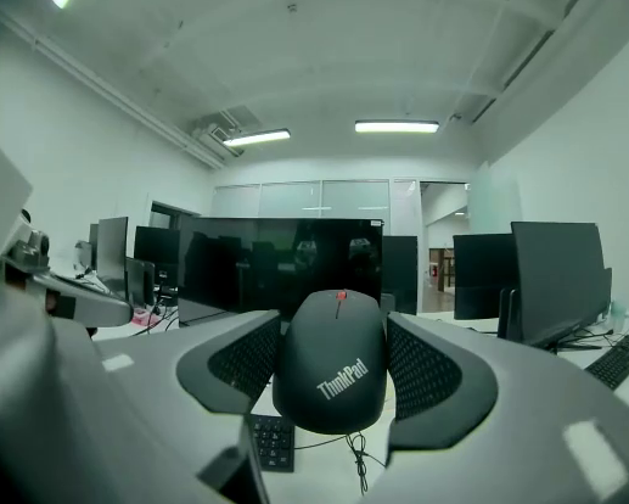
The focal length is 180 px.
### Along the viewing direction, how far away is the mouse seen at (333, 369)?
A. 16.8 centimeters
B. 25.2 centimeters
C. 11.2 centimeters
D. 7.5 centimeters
D

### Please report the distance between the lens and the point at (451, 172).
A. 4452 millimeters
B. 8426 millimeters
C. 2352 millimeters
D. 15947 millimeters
C

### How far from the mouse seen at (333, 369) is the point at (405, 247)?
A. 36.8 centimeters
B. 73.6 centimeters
B

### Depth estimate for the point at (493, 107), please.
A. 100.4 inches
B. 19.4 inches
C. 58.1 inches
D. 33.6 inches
C

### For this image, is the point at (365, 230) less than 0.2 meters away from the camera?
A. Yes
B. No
B

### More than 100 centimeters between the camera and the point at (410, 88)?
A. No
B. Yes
B

